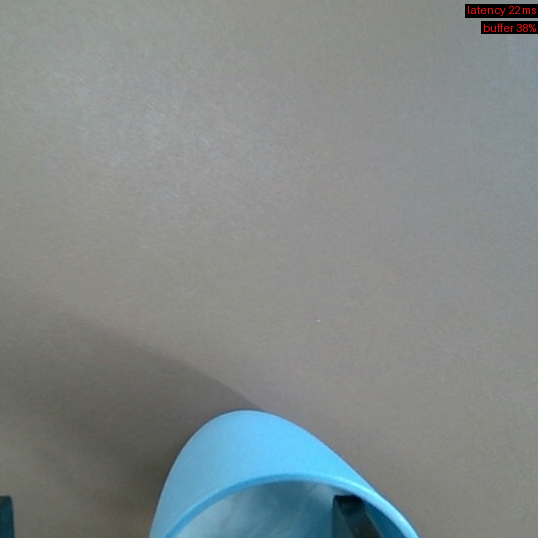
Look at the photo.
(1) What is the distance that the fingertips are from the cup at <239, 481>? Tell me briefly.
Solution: 2.9 cm away.
